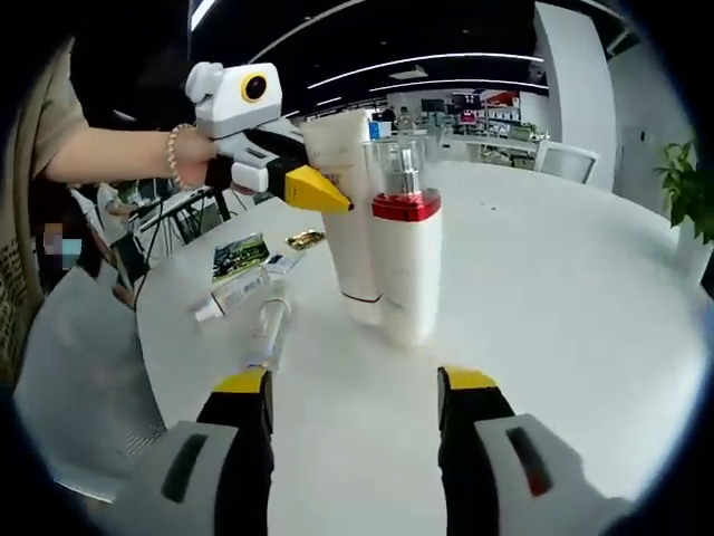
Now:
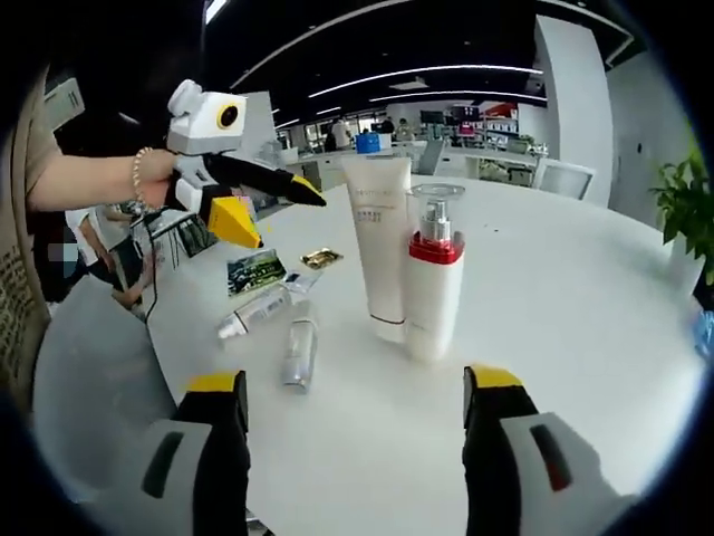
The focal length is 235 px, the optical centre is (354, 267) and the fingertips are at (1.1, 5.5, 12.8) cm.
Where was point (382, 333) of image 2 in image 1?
[356, 313]
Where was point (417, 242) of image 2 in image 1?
[381, 199]
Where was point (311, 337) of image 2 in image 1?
[281, 317]
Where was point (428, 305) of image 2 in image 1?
[400, 274]
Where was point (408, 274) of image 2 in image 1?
[375, 238]
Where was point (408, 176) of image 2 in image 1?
[366, 129]
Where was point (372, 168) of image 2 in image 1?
[327, 126]
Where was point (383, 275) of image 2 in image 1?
[351, 245]
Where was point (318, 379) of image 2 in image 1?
[287, 363]
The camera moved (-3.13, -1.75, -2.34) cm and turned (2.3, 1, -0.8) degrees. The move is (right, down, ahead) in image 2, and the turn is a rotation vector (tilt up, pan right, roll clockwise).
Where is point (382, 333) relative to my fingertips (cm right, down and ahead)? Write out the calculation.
In image 1: (356, 313)
Lens distortion: small
With the camera's turn undone = (356, 313) rotated by (-2.3, -1, 0.8) degrees = (351, 323)
Disparity in x = 351 - 382 = -31 px
Pixels from centre = 351 - 354 = -3 px
Depth = (focal length · move right - pixels from centre · move ahead) / disparity = (235 · (-3.13) - (-3) · (-2.34)) / (-31) = (-735.55 - 7.02) / (-31) = -742.57 / (-31) = 24.0 cm
Right of the camera ≈ 2.9 cm
Down from the camera ≈ 6.9 cm
From the fingertips = (right, down, depth) - fingertips = (2.9, 6.9, 24.0) - (1.1, 5.5, 12.8) = (1.8, 1.4, 11.2) cm
Would closing now pinch that exact spot? no
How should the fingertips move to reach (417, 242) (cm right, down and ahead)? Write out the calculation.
In image 1: (381, 199)
Lens distortion: small
With the camera's turn undone = (381, 199) rotated by (-2.3, -1, 0.8) degrees = (377, 210)
Disparity in x = 377 - 417 = -40 px
Pixels from centre = 377 - 354 = 23 px
Depth = (focal length · move right - pixels from centre · move ahead) / disparity = (235 · (-3.13) - 23 · (-2.34)) / (-40) = (-735.55 - (-53.82)) / (-40) = -681.73 / (-40) = 17.0 cm
Right of the camera = (x - centre x) · depth / focal length = (417 - 354) · 17.0 / 235 = 4.6 cm
Down from the camera = (y - centre y) · depth / focal length = (242 - 267) · 17.0 / 235 = -1.8 cm
From the fingertips = (right, down, depth) - fingertips = (4.6, -1.8, 17.0) - (1.1, 5.5, 12.8) = (3.5, -7.3, 4.2) cm
Would closing now pinch that exact spot? no
